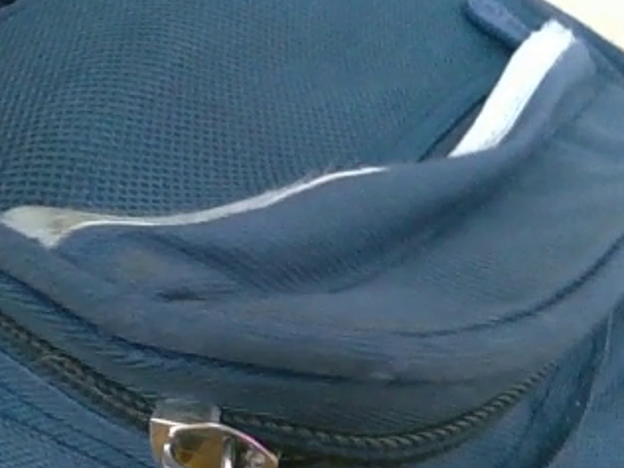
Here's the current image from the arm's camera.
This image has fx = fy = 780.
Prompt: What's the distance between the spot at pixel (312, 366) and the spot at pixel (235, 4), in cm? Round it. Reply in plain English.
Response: In the real scene, the spot at pixel (312, 366) and the spot at pixel (235, 4) are separated by 12 centimeters, point to point.

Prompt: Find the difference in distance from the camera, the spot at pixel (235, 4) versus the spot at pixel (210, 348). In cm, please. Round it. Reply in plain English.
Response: The range offset of the spot at pixel (235, 4) beyond the spot at pixel (210, 348) is 10 centimeters.

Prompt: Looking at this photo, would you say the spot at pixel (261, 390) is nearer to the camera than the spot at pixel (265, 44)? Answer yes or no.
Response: yes

